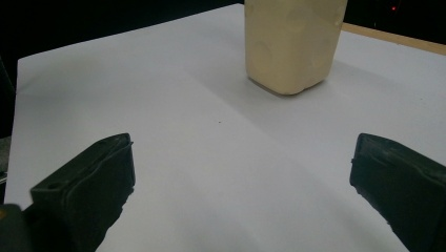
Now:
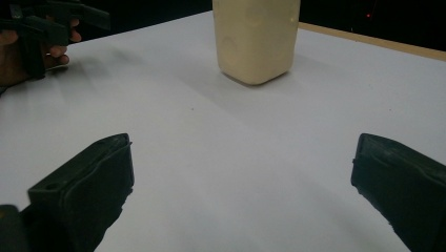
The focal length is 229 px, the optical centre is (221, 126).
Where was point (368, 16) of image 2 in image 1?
[393, 9]
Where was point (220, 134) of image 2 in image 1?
[253, 156]
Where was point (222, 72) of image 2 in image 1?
[250, 79]
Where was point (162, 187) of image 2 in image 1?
[192, 221]
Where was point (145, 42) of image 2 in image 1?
[164, 40]
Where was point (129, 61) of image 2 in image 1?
[148, 62]
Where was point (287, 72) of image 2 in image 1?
[324, 81]
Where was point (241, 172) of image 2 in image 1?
[282, 207]
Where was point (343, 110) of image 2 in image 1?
[394, 131]
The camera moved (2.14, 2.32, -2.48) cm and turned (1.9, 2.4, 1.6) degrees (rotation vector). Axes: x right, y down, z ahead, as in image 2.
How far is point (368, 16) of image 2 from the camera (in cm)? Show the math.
Same point in image 1: (393, 9)
Lens distortion: small
Corrected for the turn = (393, 9) rotated by (-1.9, -2.4, -1.6) degrees = (373, 17)
Disparity in x = 373 - 368 = 5 px, too small to triangulate
Estimated depth ≈ 157.0 cm
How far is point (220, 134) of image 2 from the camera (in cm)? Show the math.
Same point in image 1: (253, 156)
Lens distortion: small
Corrected for the turn = (253, 156) rotated by (-1.9, -2.4, -1.6) degrees = (244, 163)
Disparity in y = 163 - 134 = 29 px
Pixels from centre = 163 - 126 = 37 px
Depth = (focal length × move down - pixels from centre × move ahead) / disparity = (229 × 2.32 - 37 × (-2.48)) / 29 = (531.28 - (-91.76)) / 29 = 623.04 / 29 = 21.5 cm
